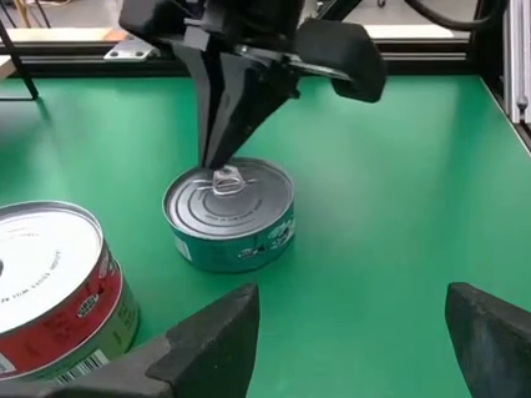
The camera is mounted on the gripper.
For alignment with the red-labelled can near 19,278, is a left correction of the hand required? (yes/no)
Yes
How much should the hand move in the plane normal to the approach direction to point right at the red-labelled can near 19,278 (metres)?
left: 0.145; down: 0.028
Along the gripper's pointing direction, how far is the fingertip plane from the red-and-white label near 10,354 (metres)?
0.040
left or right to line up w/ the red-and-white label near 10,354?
left
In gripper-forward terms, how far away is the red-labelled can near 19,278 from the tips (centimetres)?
6.5
